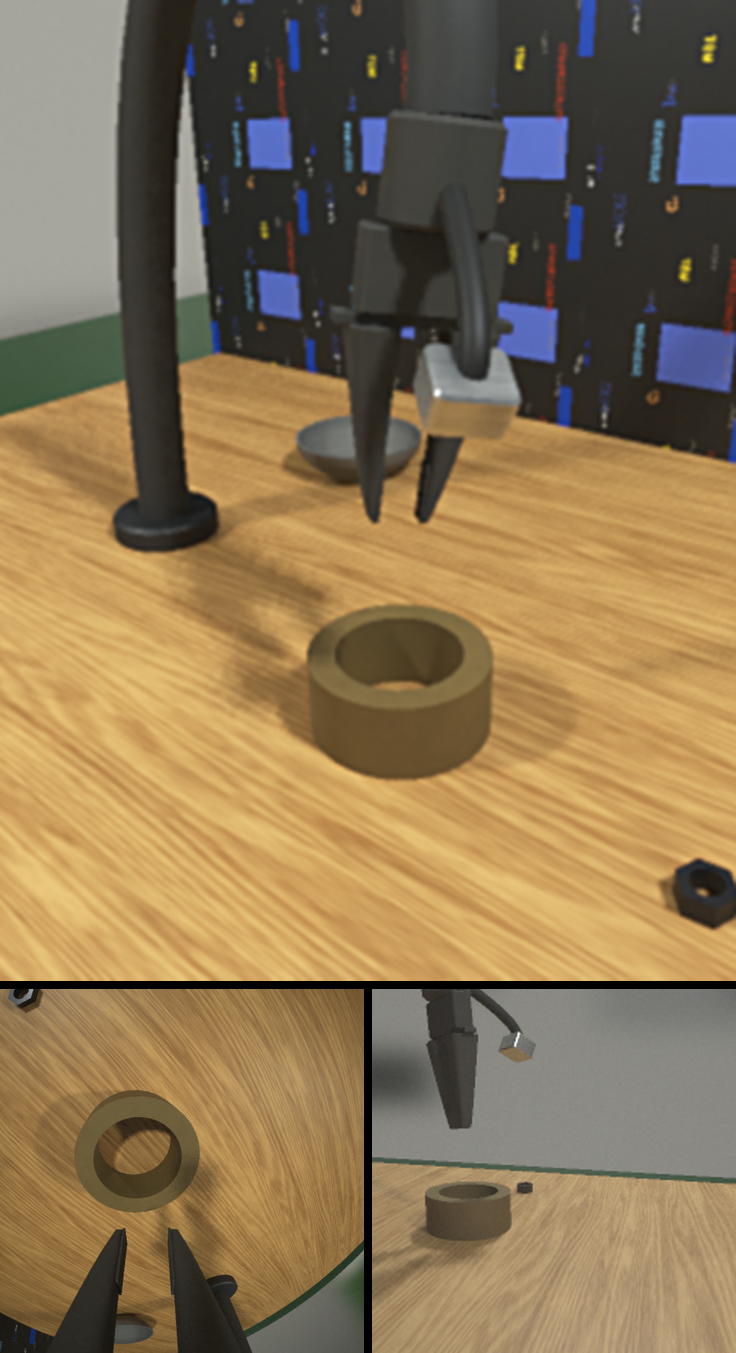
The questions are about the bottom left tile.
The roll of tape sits 109 millimeters from the gripper's fingertips.
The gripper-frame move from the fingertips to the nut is 113 millimeters left, 162 millimeters up and 103 millimeters forward.
